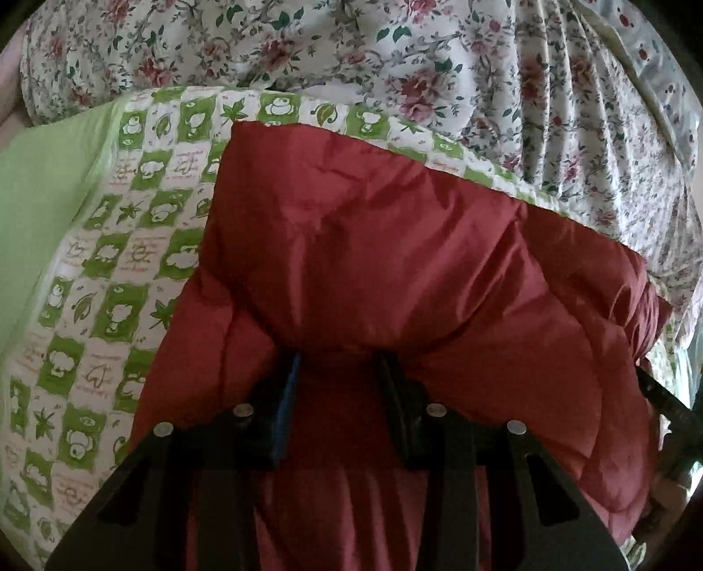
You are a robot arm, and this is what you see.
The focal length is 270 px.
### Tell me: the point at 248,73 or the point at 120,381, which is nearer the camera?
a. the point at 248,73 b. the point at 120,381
b. the point at 120,381

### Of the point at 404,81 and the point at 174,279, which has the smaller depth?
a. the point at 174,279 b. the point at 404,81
a. the point at 174,279

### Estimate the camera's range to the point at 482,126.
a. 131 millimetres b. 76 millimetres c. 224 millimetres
c. 224 millimetres

